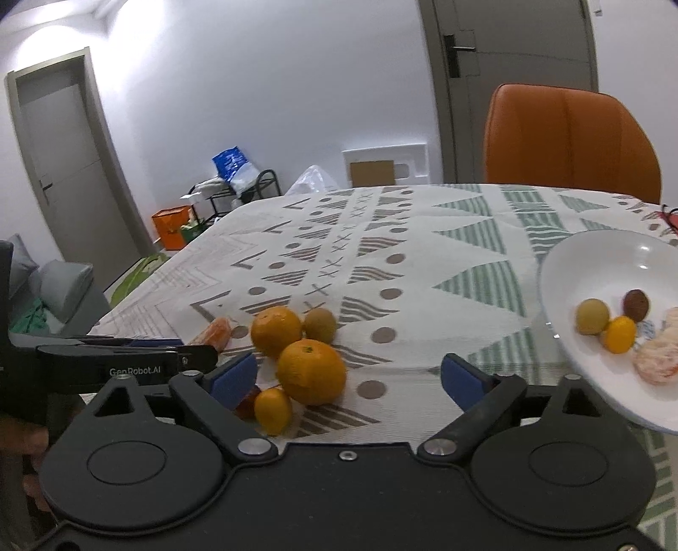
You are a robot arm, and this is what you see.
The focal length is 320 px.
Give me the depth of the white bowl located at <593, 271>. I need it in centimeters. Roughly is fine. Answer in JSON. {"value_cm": 20}
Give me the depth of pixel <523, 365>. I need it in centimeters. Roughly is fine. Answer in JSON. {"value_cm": 18}
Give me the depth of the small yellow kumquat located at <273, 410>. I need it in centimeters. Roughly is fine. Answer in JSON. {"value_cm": 17}
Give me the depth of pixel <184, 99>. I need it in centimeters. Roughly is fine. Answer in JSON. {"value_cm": 171}
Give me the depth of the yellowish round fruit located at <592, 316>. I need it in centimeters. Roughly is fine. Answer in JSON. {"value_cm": 16}
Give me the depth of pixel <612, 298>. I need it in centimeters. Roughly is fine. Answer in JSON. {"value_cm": 19}
